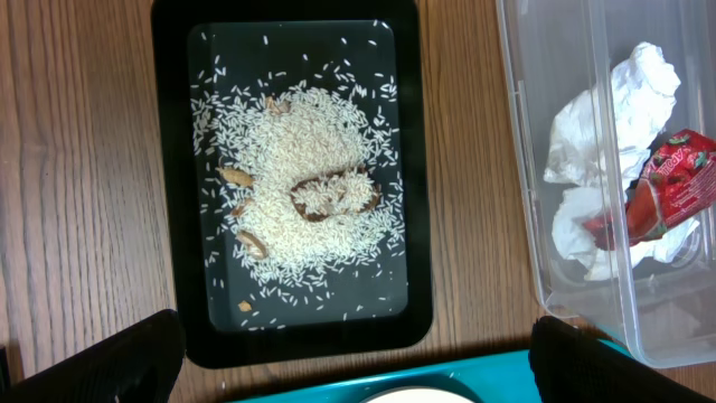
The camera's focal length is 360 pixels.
The distance separating the shiny red wrapper @ column 677, row 180 from the fingertips is 348mm.
